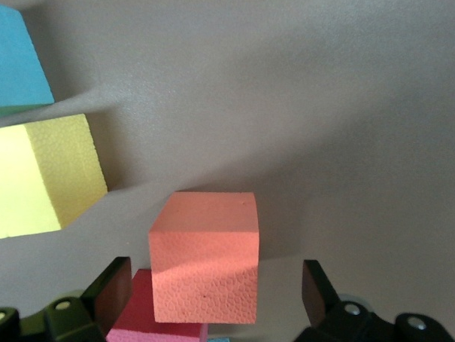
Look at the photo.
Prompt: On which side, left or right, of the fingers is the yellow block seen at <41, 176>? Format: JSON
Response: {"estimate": "left"}

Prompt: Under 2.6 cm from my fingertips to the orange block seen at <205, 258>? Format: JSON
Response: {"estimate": true}

